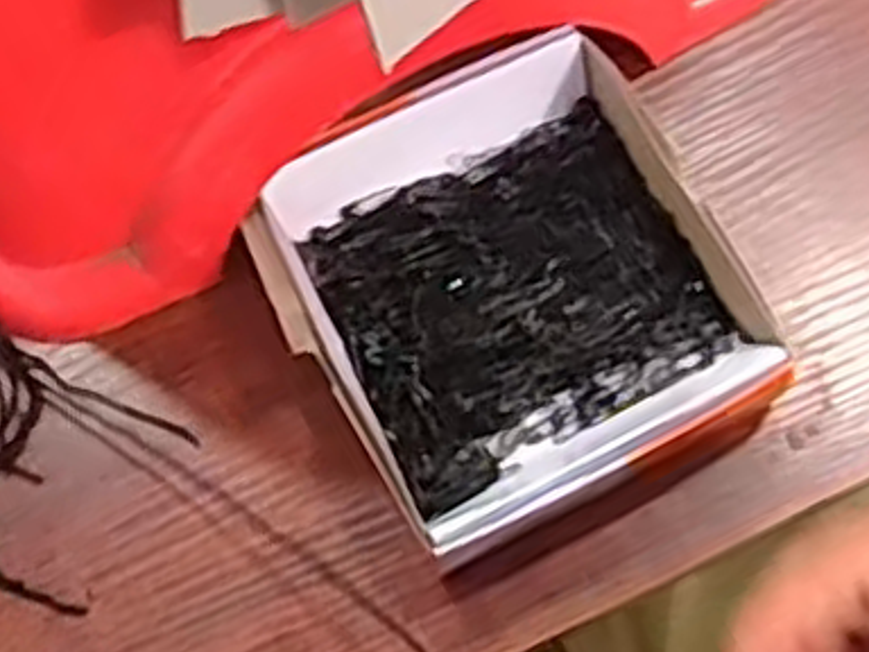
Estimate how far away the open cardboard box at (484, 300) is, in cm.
35.4
